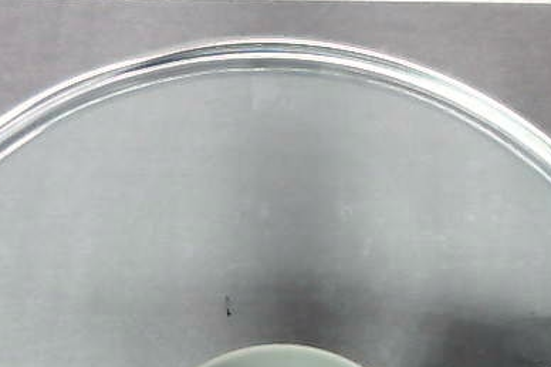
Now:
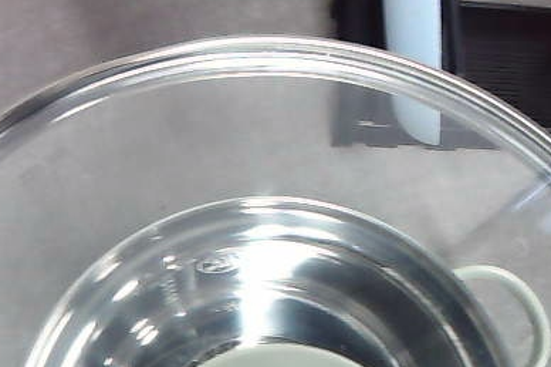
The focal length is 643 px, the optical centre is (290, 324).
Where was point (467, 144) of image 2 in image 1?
out of view
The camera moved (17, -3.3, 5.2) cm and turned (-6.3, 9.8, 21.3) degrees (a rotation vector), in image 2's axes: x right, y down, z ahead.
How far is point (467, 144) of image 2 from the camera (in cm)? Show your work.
Same point in image 1: out of view, so can't triangulate
Estimated depth: about 19.2 cm
